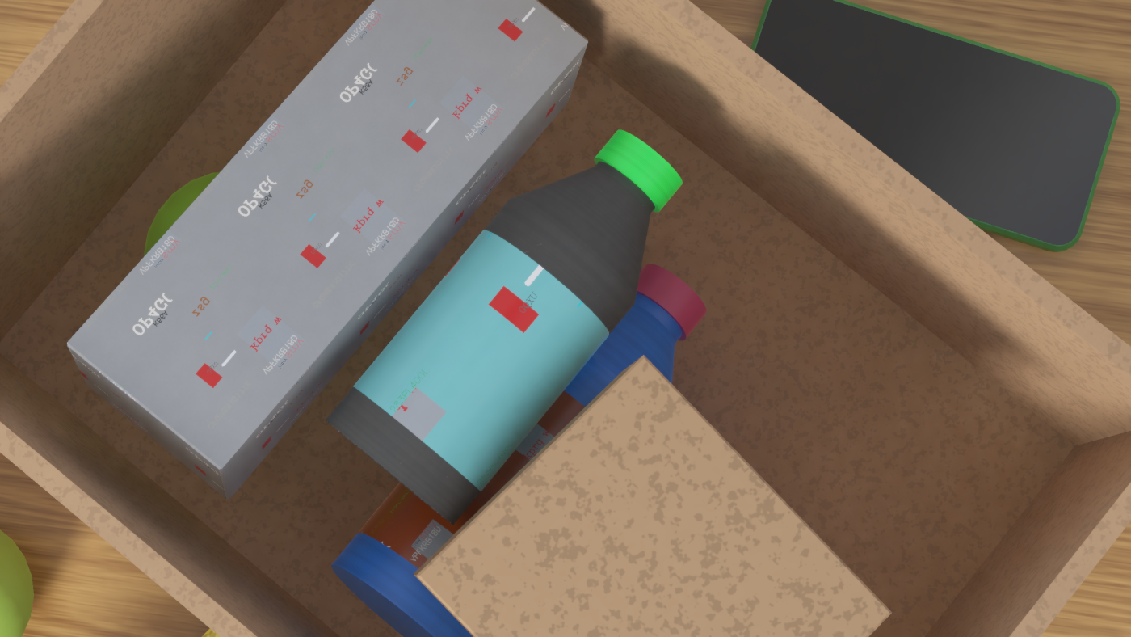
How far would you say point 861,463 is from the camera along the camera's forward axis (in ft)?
2.872

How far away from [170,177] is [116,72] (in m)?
0.110

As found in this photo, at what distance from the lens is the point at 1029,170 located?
88.2cm

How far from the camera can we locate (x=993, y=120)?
0.885 metres

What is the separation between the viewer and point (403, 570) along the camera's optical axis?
773 millimetres

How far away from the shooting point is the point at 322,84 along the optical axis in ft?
2.524

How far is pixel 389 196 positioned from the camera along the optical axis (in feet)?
2.501

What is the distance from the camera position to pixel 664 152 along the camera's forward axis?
35.12 inches

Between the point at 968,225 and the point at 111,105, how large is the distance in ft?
1.046

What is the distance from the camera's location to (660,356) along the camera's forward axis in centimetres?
81.8

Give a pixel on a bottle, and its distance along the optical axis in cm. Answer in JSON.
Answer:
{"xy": [508, 328], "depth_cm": 73.9}

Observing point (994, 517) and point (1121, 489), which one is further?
point (994, 517)

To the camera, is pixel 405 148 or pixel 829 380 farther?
pixel 829 380

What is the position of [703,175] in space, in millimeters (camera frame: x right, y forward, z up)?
(56, 891, 58)

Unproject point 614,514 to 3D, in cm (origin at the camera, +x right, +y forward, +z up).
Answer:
(1.6, 71.0, -6.4)

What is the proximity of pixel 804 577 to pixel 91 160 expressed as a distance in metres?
0.320

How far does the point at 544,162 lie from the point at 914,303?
0.161m
